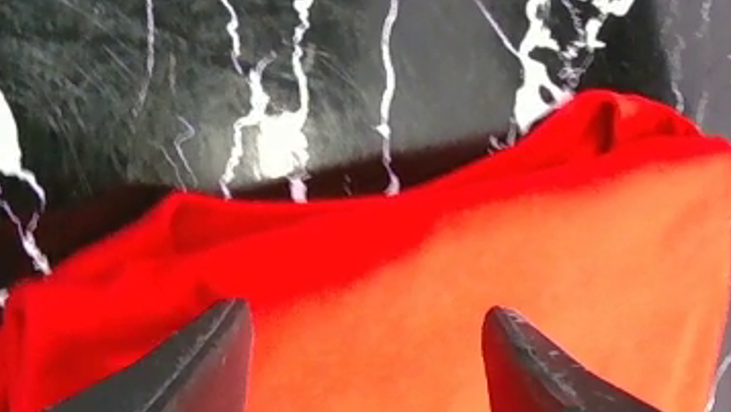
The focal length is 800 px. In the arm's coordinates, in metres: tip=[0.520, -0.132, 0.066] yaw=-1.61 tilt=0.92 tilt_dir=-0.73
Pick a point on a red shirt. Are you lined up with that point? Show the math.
Red shirt: at (394, 341)
Where the gripper would land if it went straight down: (305, 301)
Gap right in the picture ~ 0.025 m
Gap up in the picture ~ -0.013 m
Picture right, in the arm's axes = (cos(yaw), sin(yaw)) = (cos(-1.61), sin(-1.61)) = (-0.039, -0.999)
Picture up, in the arm's axes = (-sin(yaw), cos(yaw)) = (0.999, -0.039)
Move = gap right * picture right + gap up * picture up = 0.025 * (-0.039, -0.999) + (-0.013) * (0.999, -0.039) = (-0.014, -0.024) m
New position = tip + move = (0.520, -0.132) + (-0.014, -0.024) = (0.506, -0.156) m
Length of the move = sqrt((-0.014)**2 + (-0.024)**2) = 0.028 m
Lined up (within 0.02 m)? 0.028 >= 0.02, so no
